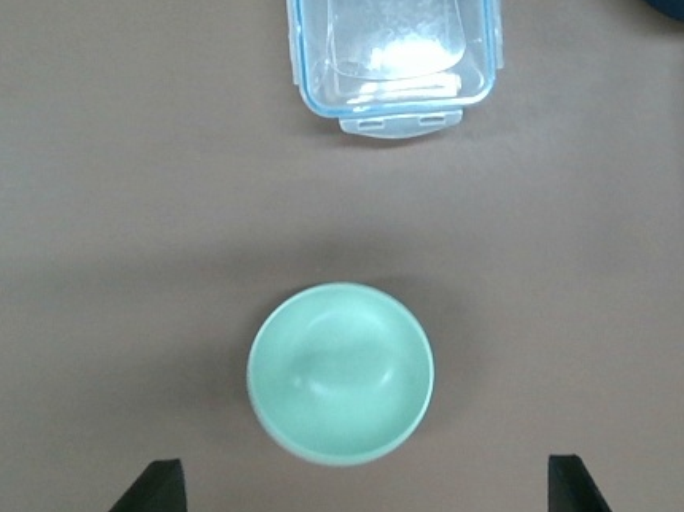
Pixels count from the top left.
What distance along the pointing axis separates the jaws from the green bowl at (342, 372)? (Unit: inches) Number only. 12.2
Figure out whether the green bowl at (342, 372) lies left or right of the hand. left
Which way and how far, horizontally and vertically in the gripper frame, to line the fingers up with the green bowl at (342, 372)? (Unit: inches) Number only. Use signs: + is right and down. [-1.5, 3.0]
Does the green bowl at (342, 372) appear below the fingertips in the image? no
